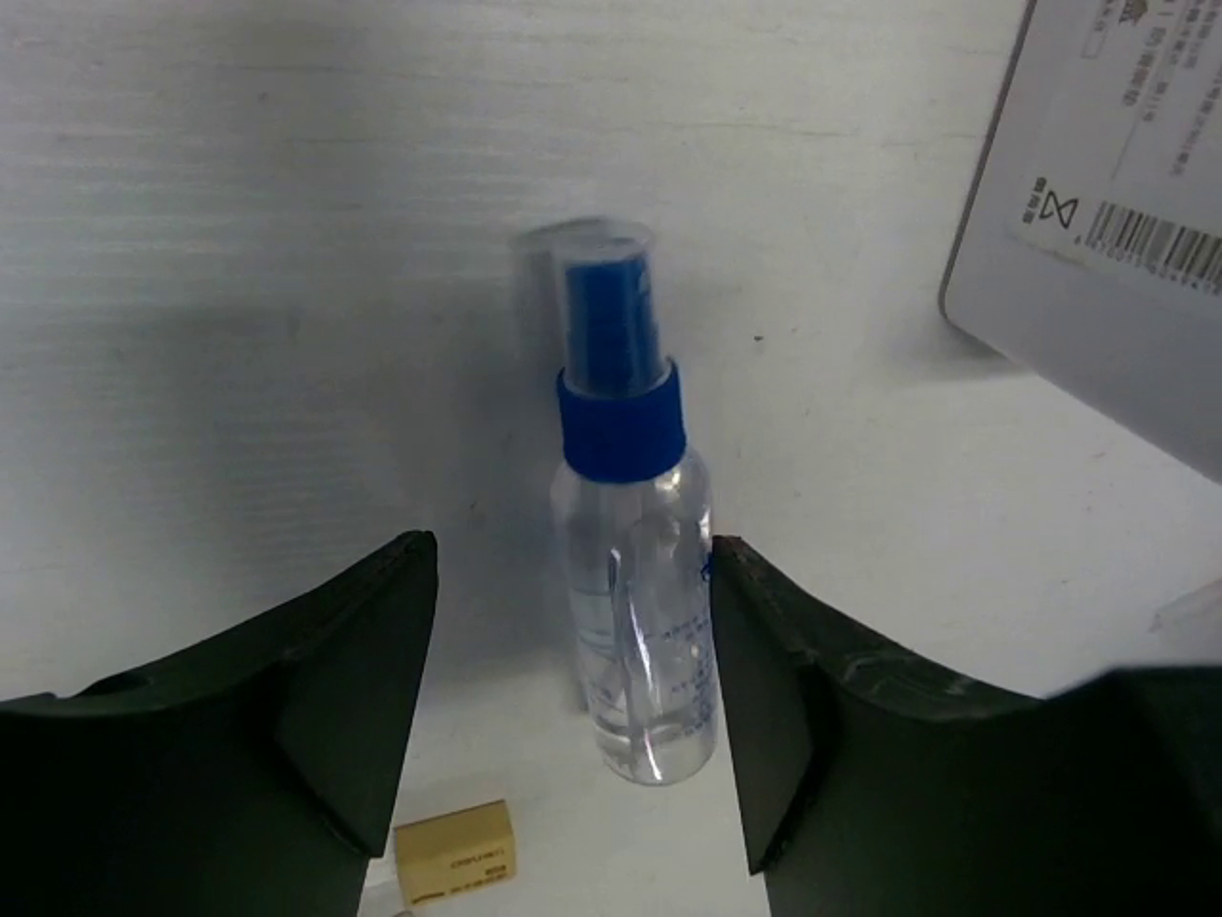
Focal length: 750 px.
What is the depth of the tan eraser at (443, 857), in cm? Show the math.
Physical size ≈ 3.2 cm
Edges: (396, 870), (515, 839)
Size in pixels = √((515 - 396)² + (870 - 839)²) = 123 px
Distance from the camera = focal length × physical size / size in pixels = 750 × 3.2 / 123 = 19.5 cm
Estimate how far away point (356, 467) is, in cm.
14.4
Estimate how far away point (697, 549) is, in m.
0.146
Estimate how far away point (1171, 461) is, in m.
0.228
